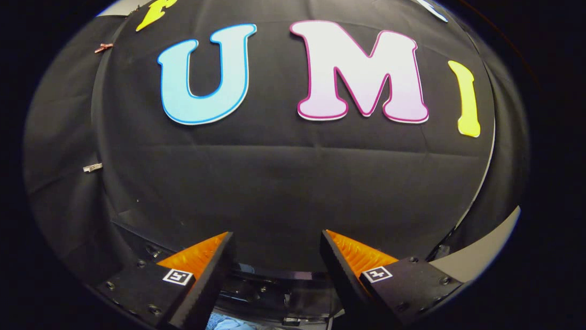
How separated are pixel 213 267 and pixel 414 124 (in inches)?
19.24

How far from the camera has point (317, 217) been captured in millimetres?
453

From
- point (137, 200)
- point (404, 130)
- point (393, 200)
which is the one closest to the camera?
point (404, 130)

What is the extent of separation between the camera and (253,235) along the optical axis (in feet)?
1.619

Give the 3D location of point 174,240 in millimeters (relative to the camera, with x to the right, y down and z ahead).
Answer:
(-503, 381, 560)

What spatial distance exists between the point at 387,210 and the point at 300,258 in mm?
331

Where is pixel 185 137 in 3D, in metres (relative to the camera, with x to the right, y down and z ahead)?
(-0.292, -0.087, 0.406)

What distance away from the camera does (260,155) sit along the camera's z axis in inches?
16.13

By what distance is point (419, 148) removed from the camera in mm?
373

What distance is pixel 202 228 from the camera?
19.98 inches

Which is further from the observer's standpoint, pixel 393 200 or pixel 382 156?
pixel 393 200

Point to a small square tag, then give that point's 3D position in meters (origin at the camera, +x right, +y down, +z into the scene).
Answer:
[178, 276], at (-0.057, 0.067, 0.057)

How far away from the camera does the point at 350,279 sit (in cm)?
7.2

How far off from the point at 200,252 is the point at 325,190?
0.360 m

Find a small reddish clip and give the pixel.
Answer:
[103, 47]

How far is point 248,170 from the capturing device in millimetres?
424

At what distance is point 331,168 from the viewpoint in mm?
407

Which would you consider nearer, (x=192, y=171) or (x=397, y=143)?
(x=397, y=143)

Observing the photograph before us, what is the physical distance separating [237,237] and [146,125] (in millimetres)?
515
